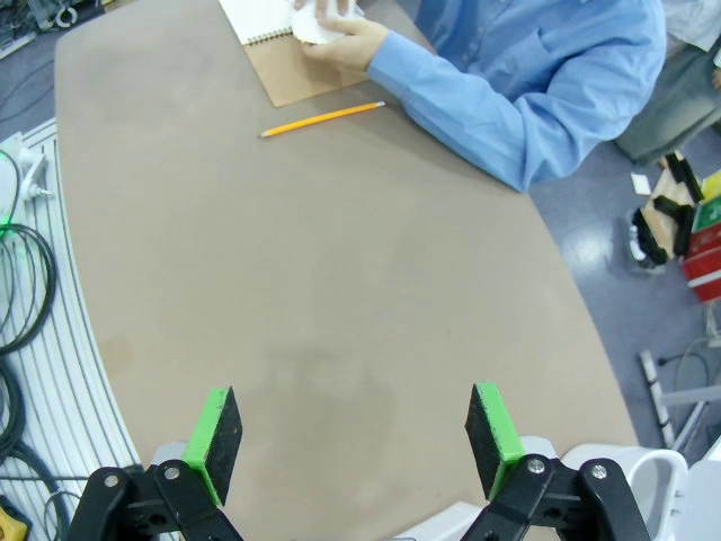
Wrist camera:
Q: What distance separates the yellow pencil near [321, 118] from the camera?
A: 0.513 meters
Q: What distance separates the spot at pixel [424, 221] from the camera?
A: 0.503 meters
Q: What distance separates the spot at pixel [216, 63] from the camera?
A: 0.521 meters
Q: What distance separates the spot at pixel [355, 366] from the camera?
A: 0.448 meters
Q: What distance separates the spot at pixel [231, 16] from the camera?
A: 0.545 meters
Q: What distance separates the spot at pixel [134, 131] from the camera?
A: 0.476 meters
